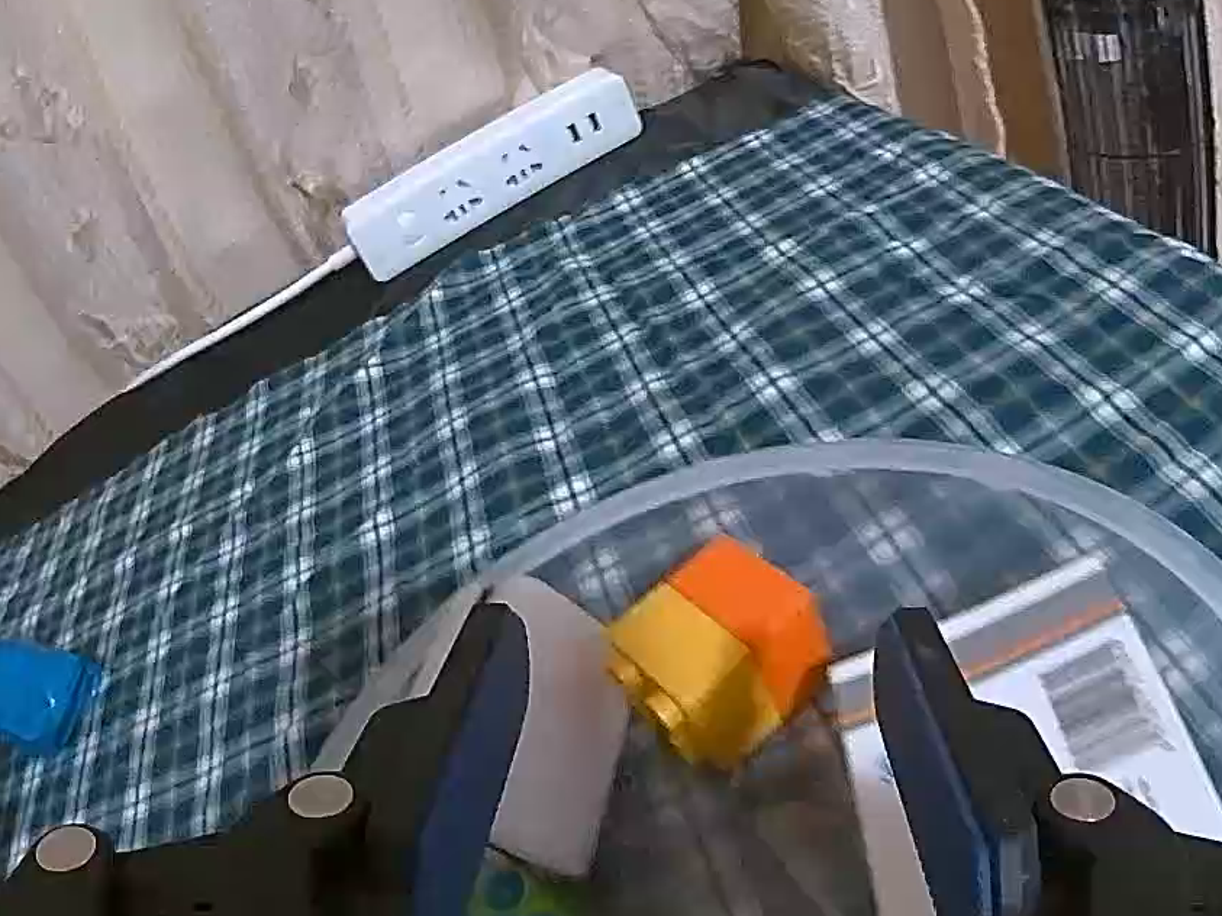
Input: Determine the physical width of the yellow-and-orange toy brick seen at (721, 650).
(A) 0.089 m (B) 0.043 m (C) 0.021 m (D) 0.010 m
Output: B
